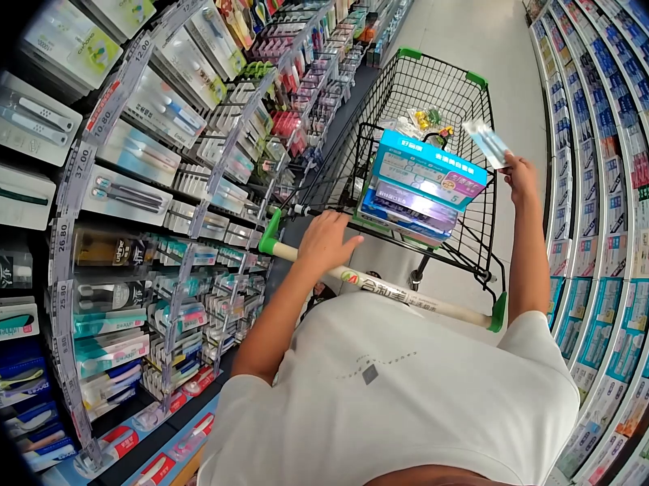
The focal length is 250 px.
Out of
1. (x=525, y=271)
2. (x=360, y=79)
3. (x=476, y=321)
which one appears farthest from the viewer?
(x=360, y=79)

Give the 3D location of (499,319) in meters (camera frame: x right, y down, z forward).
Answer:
(0.361, 0.159, 0.408)

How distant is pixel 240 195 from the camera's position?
67.0 cm

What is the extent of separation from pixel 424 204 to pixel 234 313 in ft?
2.438

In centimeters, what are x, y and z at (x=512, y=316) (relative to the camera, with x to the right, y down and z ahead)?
(32.8, 13.0, 33.3)

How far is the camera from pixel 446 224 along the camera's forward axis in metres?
0.515

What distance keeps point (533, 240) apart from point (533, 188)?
10.0cm

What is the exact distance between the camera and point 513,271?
0.357 meters

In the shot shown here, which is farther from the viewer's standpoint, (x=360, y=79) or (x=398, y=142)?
(x=360, y=79)

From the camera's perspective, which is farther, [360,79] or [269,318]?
[360,79]

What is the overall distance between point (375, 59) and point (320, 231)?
144.6 cm

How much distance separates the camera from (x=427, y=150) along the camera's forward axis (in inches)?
16.32

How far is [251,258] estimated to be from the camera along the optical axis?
3.026 ft

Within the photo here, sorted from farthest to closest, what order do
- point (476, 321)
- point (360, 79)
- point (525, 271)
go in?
point (360, 79)
point (476, 321)
point (525, 271)

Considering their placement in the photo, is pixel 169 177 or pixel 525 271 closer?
pixel 525 271

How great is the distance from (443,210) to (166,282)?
0.646 metres

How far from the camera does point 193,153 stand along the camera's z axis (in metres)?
0.539

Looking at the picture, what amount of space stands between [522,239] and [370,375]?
366 millimetres

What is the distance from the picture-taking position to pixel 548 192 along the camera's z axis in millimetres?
1185

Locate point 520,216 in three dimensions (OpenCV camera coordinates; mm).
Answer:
(370, -52, 363)

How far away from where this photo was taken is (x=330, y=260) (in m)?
0.411

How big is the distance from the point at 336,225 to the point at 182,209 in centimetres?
34.9

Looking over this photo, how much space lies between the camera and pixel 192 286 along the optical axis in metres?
0.585
